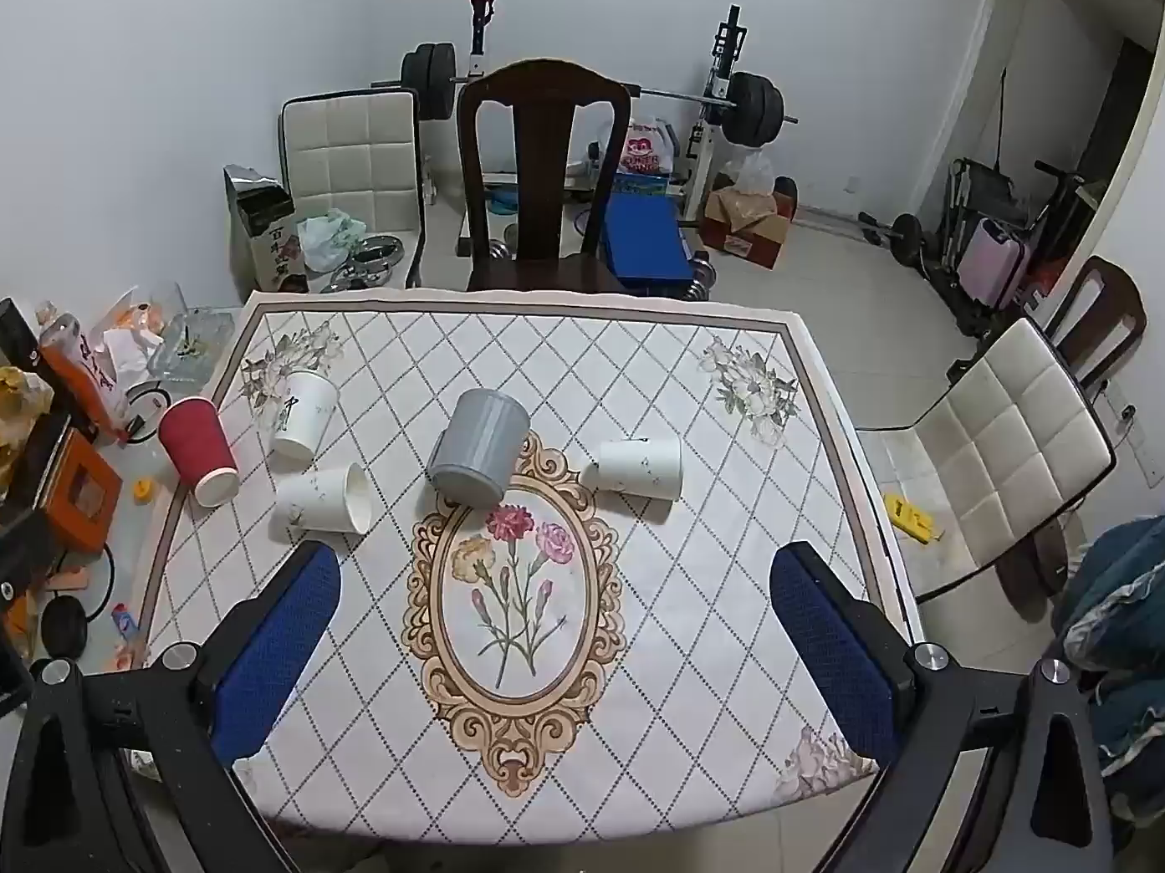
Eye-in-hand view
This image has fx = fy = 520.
Question: Please, the length of the grey mug at [479, 446]? Measure in m.
Answer: 0.120 meters

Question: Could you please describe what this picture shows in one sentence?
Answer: Two gripper arms with blue pads reach over a table with a patterned floral cloth and several cups lying on it, in a room with chairs and weightlifting equipment.

Question: What distance separates the white cup at [325, 498] from the camera? Measure in m.
Answer: 0.456 meters

Question: Grasp planning: width of the grey mug at [479, 446]? Measure in m.
Answer: 0.078 meters

Question: need distance the dark wooden chair at [543, 163] to the white cup at [325, 498]
Measure in m.
Answer: 1.011 meters

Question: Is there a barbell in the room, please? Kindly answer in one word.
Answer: Yes

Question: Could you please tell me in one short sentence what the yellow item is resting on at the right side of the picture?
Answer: It is resting on the seat of a cream padded chair.

